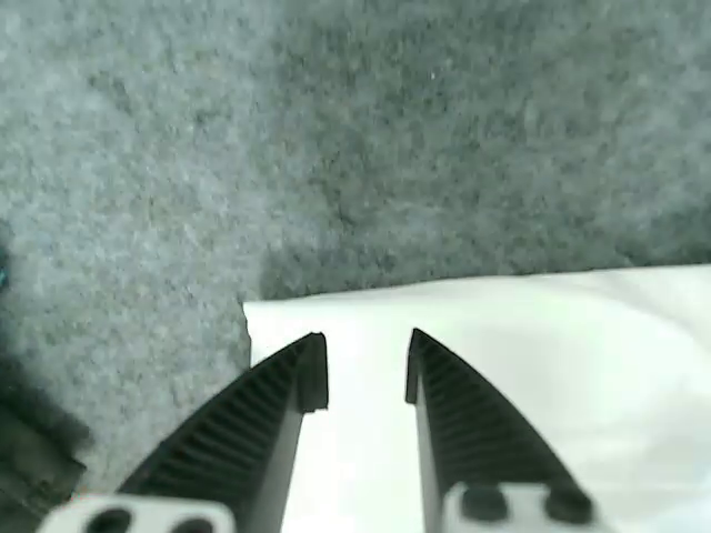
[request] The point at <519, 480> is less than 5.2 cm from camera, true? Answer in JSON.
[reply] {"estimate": false}
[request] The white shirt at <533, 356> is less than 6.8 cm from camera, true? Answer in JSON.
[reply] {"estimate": false}
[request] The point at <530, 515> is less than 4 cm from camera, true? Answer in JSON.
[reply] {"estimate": false}
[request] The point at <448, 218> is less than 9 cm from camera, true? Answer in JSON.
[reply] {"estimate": false}
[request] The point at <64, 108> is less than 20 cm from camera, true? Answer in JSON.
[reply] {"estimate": true}
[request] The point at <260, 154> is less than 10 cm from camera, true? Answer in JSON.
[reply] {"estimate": false}
